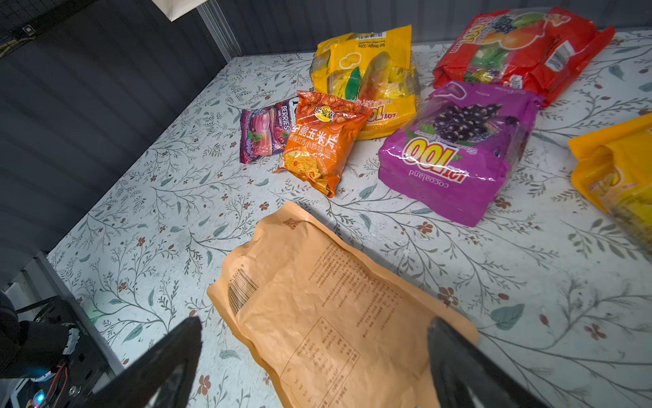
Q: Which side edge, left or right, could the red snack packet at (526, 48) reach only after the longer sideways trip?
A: left
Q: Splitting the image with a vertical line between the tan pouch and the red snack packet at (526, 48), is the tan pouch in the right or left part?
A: left
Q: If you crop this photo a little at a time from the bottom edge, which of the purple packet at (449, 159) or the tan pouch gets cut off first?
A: the tan pouch
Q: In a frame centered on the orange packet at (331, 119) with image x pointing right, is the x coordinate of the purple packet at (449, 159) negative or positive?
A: positive
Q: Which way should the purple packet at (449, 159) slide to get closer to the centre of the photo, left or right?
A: left
